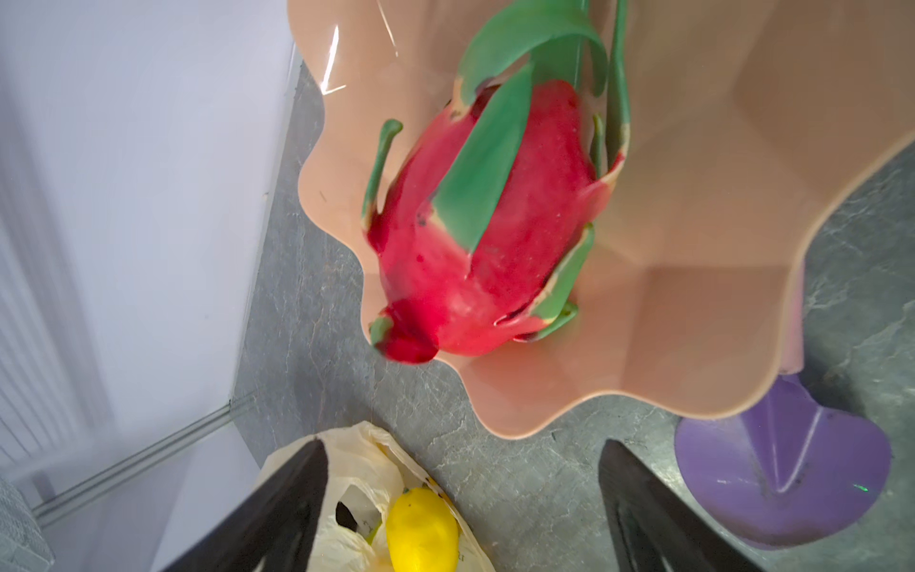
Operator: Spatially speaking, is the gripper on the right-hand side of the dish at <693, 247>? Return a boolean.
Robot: false
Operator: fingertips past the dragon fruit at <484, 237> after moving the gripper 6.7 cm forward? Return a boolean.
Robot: true
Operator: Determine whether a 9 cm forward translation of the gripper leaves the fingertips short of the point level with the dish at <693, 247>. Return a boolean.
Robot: false
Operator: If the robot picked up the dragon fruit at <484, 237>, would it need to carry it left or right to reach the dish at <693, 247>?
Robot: right
